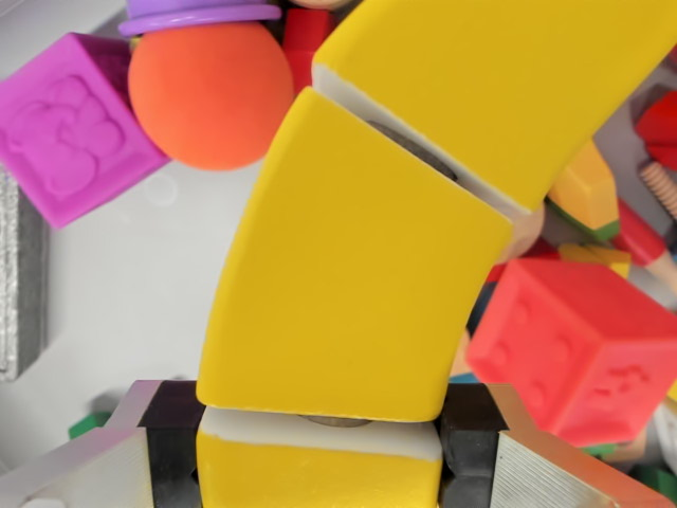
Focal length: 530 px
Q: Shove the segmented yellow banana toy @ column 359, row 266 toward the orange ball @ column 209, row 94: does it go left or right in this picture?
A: left
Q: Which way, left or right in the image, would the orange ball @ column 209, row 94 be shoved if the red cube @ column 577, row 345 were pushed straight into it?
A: left
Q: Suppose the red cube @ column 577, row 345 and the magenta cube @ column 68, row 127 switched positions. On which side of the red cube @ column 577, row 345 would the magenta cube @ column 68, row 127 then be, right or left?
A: right
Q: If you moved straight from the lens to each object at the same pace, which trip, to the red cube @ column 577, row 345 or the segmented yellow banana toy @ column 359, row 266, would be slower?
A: the red cube
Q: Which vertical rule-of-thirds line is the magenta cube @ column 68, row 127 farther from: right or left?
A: right
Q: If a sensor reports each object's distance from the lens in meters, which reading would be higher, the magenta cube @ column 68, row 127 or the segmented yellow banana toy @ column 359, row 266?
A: the magenta cube
